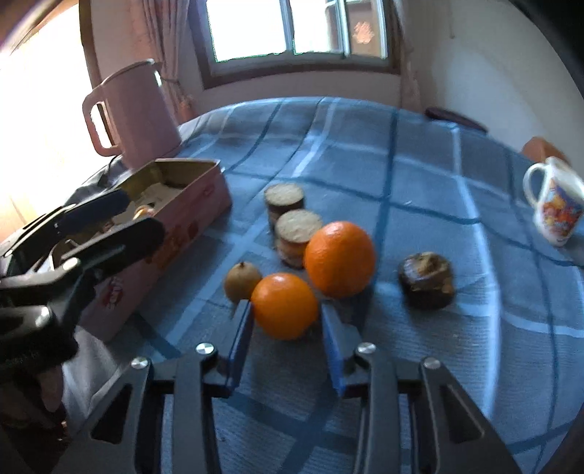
### In a mirror-image copy of the picture, is the smooth round orange seen at (284,303) farther left than the pink kettle?
yes

### If this photo were flipped left-to-right, would the pink kettle appear to the left or right of the smooth round orange seen at (284,303)?
right

### Would an on-camera flash light the smooth round orange seen at (284,303) less strongly than the pink kettle?
no

### Sliding a ruler held flat across the picture from its bottom edge upward, which of the pink kettle or the smooth round orange seen at (284,303) does the ruler reach first?
the smooth round orange

